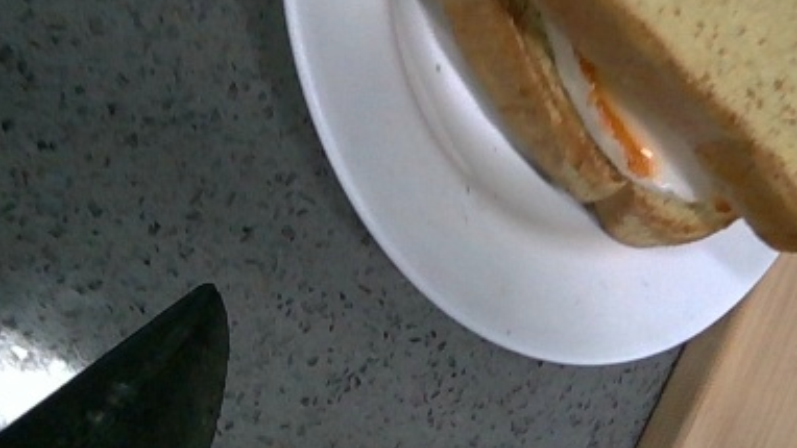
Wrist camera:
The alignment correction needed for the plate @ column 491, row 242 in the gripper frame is 0.01 m left and 0.04 m down.
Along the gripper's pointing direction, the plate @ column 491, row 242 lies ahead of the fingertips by 0.08 m.
